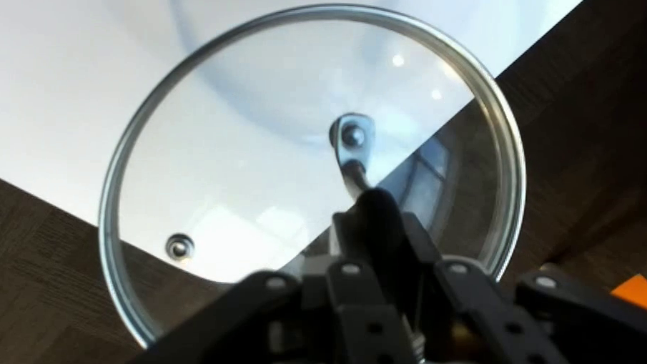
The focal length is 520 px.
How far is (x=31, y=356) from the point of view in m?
1.143

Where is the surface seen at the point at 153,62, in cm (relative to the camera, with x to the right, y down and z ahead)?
(-7.5, -5.3, 22.7)

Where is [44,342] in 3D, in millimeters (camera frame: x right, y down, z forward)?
(-629, 362, 1128)

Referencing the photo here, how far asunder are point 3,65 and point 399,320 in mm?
204

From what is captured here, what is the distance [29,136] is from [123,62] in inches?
2.33

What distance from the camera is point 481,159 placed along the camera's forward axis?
225mm

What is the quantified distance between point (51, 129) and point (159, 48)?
0.215 feet

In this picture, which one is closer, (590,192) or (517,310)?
(517,310)

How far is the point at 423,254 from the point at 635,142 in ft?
3.951

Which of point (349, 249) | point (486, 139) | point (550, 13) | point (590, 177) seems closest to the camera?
point (349, 249)

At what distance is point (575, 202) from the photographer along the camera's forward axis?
1231 millimetres

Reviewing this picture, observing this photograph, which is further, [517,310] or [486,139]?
[486,139]

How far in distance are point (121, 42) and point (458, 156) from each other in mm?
152

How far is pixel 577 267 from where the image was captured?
134.5 centimetres

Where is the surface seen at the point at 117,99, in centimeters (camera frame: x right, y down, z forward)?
(-9.4, -3.8, 23.3)

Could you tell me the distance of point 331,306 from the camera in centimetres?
11.5

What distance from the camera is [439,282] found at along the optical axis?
12.7cm

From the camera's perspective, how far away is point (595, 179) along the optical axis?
1202 millimetres

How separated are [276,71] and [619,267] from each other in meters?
1.407

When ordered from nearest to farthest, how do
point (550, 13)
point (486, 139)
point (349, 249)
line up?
point (349, 249) < point (486, 139) < point (550, 13)

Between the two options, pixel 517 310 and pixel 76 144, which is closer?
pixel 517 310

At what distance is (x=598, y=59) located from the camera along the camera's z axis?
3.408 ft

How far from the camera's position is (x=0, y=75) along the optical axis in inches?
8.55
